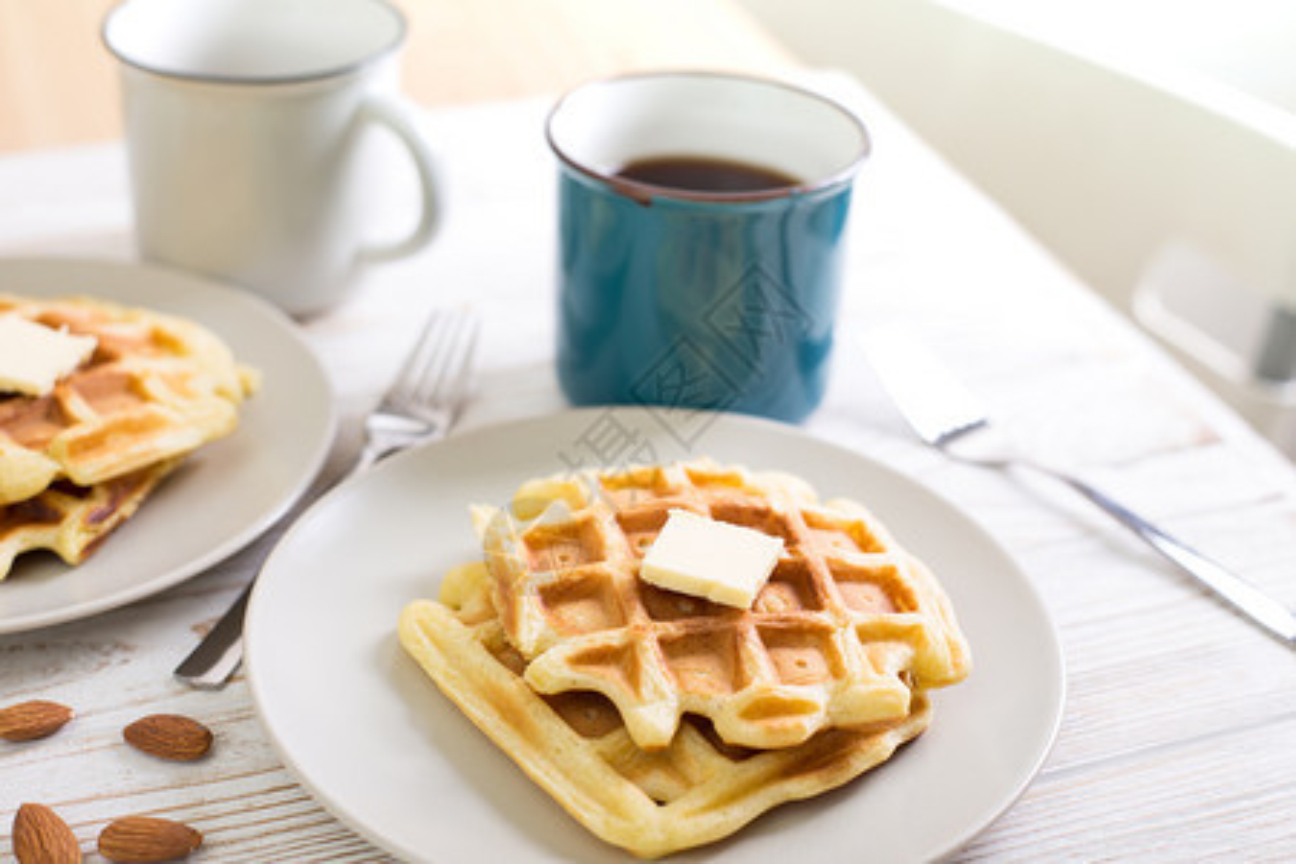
Input: Kindly provide the distance between the waffle at [698, 646] and the almond at [168, 738].
Output: ~12.9 centimeters
Input: How long is the almond at [168, 738] physically?
Output: It measures roughly 2.1 centimeters.
Input: Quick one: is the blue ceramic mug at [701, 240] under 4 centimeters wide? Answer yes or no.
Output: no
Input: please estimate depth for the almond at [168, 738]
Output: Close to 50.2 centimeters.
Input: Say which is nearer to the lens: the blue ceramic mug at [701, 240] or the waffle at [698, 646].
Output: The nearer one is the waffle.
Input: How far off is the pat of butter at [712, 560] from whoever took this picture?
Output: The camera is 50.4 centimeters from the pat of butter at [712, 560].
